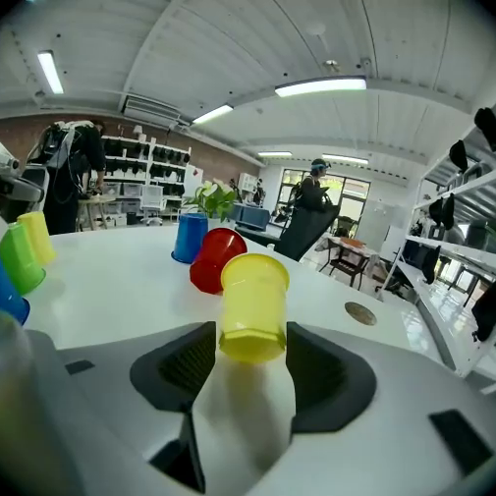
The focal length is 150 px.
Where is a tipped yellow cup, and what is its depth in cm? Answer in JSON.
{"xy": [254, 294], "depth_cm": 11.1}
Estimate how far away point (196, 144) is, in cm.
381.1
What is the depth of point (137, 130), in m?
2.300
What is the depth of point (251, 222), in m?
2.050
